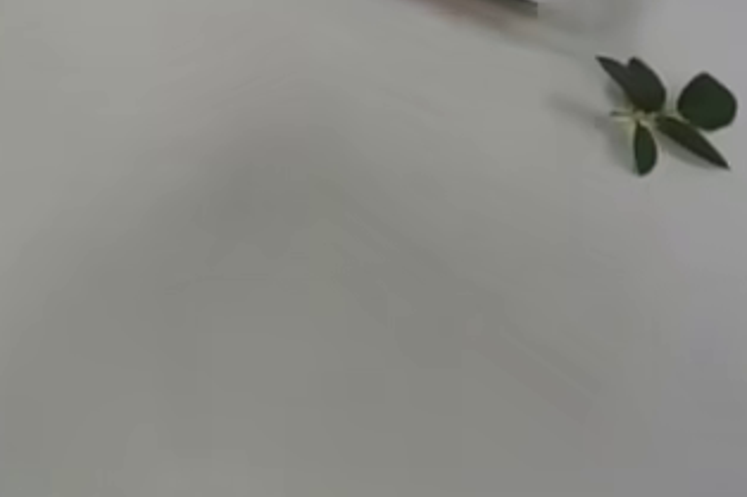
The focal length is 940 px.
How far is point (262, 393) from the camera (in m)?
0.449
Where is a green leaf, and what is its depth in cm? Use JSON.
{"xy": [705, 103], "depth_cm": 69.9}
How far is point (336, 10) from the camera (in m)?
0.687
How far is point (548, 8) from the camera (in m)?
0.755
